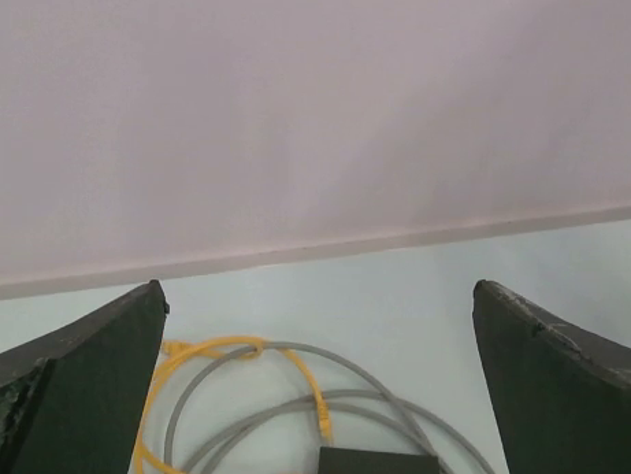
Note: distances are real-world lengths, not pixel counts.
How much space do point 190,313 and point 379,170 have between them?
0.820 ft

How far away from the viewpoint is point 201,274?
606 millimetres

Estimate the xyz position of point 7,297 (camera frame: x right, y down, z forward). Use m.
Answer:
(-0.333, 0.065, 0.585)

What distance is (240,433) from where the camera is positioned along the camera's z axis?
471 mm

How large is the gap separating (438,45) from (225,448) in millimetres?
401

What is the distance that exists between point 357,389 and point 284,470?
9.6cm

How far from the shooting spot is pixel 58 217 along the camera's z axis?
0.546 m

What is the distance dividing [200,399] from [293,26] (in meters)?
0.338

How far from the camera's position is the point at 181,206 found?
0.568 metres

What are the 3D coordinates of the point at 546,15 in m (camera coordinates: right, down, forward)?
(0.211, -0.204, 0.500)

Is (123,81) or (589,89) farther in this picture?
(589,89)

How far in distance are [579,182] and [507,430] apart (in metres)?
0.627

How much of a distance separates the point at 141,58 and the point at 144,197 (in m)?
0.152

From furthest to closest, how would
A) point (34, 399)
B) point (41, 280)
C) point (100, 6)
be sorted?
point (41, 280), point (100, 6), point (34, 399)

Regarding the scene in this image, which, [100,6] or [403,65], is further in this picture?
[403,65]

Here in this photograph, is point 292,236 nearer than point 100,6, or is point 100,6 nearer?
point 100,6

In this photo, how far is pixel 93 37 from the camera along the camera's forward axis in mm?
426

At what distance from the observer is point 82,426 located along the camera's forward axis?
0.105 m

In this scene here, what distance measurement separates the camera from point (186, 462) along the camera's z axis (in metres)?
0.458

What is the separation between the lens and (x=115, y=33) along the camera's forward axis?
0.427m

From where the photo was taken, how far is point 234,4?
1.414ft

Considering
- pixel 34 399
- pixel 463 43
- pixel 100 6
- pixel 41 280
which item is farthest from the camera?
pixel 41 280

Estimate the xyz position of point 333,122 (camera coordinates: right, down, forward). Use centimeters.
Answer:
(1.3, -11.3, 53.3)
